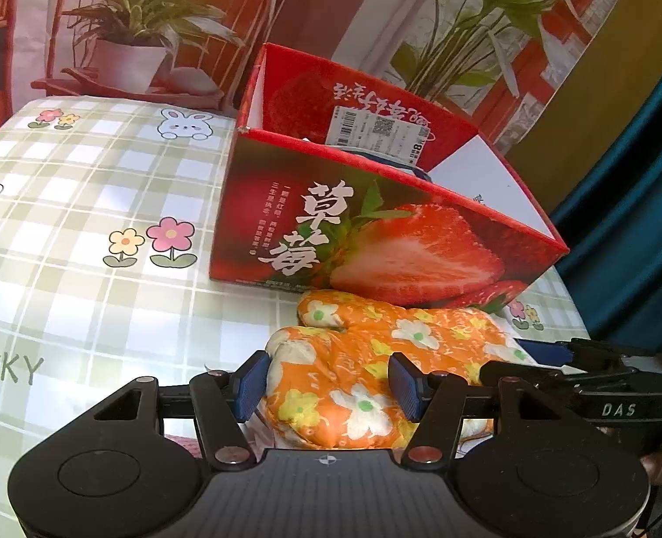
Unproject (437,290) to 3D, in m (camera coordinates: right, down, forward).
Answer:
(0.091, 0.018, 0.270)

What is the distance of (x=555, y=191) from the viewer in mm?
646

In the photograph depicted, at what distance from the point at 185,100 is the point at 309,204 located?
16.29 inches

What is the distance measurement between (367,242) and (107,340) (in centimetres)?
18.3

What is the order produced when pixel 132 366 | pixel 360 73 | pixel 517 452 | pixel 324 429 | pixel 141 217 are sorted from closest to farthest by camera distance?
pixel 517 452 < pixel 324 429 < pixel 132 366 < pixel 141 217 < pixel 360 73

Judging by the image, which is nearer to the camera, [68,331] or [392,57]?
[68,331]

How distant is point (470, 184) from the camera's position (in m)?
0.369

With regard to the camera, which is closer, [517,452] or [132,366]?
[517,452]

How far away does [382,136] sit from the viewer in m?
0.379

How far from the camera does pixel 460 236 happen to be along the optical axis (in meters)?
0.221

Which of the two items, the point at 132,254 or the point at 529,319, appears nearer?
the point at 132,254

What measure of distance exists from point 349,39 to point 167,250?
16.02 inches

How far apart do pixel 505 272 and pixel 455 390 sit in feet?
0.705

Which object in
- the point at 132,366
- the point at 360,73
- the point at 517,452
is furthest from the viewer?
the point at 360,73

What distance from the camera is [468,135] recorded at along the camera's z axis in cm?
38.4

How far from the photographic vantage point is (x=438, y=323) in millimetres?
217

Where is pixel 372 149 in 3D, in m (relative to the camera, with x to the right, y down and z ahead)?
(0.052, -0.151, 0.392)

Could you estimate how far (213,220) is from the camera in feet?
0.878

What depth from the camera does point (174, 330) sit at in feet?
0.638

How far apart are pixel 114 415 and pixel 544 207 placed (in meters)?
0.880

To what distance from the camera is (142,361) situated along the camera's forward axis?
0.172 meters

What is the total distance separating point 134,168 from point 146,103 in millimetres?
172

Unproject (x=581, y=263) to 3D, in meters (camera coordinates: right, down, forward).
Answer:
(0.600, -0.018, 0.616)
